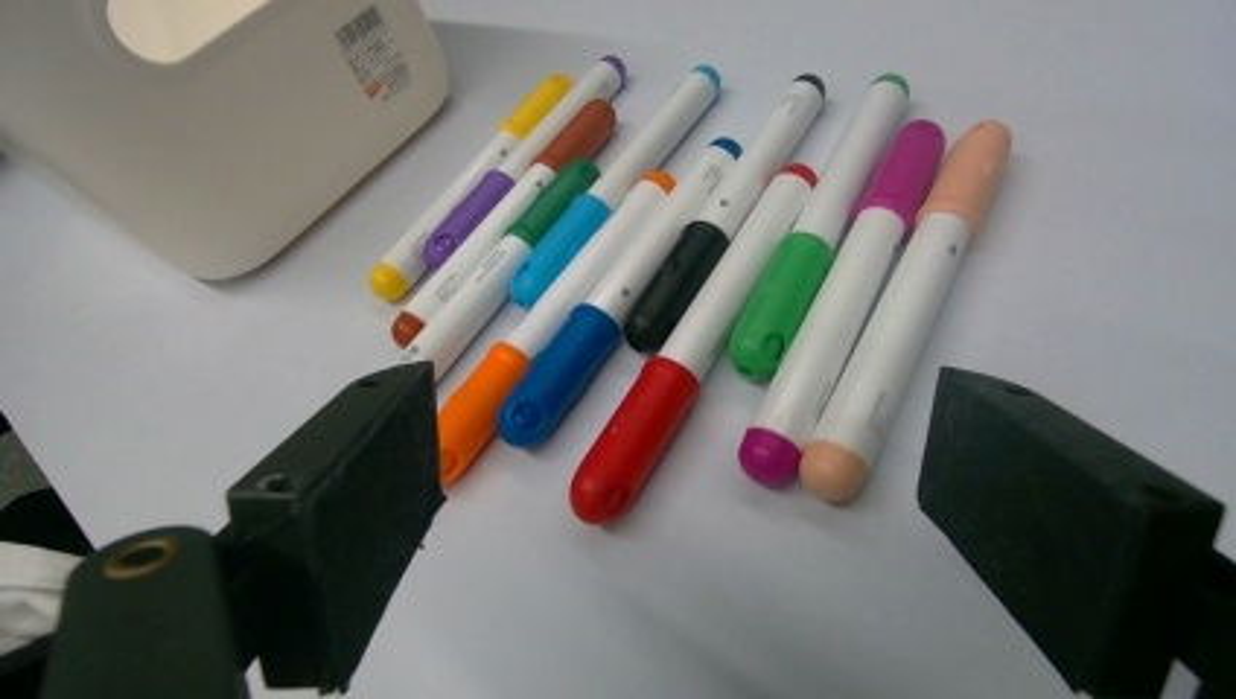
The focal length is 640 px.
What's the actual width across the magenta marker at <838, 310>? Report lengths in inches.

Maybe 0.5 in.

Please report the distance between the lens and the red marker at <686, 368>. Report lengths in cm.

17.5 cm from the camera.

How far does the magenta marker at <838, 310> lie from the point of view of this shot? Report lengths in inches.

Estimated at 6.9 in.

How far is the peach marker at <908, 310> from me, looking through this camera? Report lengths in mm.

169 mm, roughly.

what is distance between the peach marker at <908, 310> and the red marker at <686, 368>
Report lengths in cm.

Around 6.1 cm, point to point.

